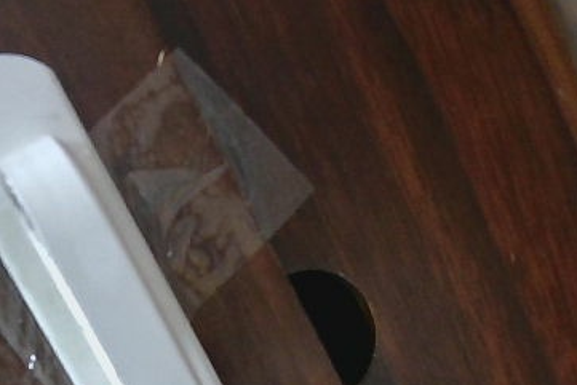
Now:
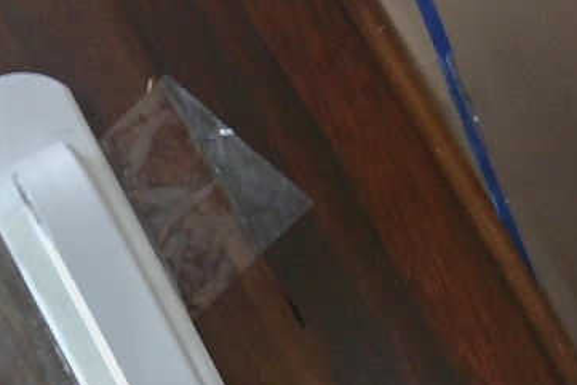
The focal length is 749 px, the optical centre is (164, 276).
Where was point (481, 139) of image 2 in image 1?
out of view
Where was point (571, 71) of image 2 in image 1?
out of view
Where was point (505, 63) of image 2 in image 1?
out of view
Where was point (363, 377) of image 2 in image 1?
out of view
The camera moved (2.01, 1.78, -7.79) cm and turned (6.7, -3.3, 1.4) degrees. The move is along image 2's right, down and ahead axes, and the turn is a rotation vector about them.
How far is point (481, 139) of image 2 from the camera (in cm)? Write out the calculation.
Same point in image 1: out of view, so can't triangulate
Depth by eye ~ 28.5 cm
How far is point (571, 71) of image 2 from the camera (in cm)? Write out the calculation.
Same point in image 1: out of view, so can't triangulate
Depth by eye ~ 23.2 cm
